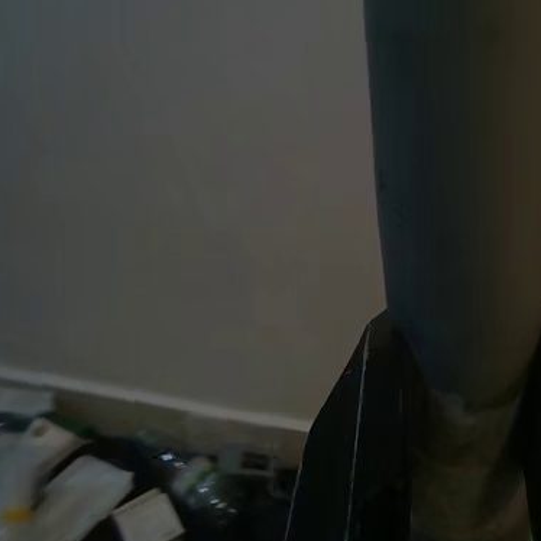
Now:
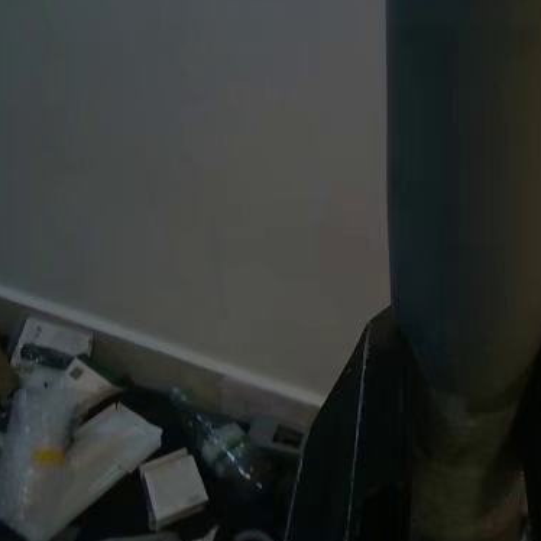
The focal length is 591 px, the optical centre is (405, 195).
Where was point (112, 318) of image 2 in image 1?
[70, 373]
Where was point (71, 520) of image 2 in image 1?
out of view
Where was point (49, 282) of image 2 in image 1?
[3, 347]
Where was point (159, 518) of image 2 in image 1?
out of view
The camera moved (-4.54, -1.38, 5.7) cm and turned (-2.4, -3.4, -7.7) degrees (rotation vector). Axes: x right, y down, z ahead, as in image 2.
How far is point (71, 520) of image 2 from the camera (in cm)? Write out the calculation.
In image 1: out of view, so can't triangulate
Depth by eye ≈ 65.6 cm
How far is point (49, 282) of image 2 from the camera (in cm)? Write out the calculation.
In image 1: (3, 347)
Lens distortion: small
With the camera's turn undone = (3, 347) rotated by (2.4, 3.4, 7.7) degrees = (41, 266)
Disparity in y = 266 - 282 = -16 px
Pixels from centre = 266 - 195 = 71 px
Depth = (focal length * move down - pixels from centre * move ahead) / disparity = (591 * (-1.38) - 71 * 5.7) / (-16) = (-815.58 - 404.7) / (-16) = -1220.28 / (-16) = 76.3 cm
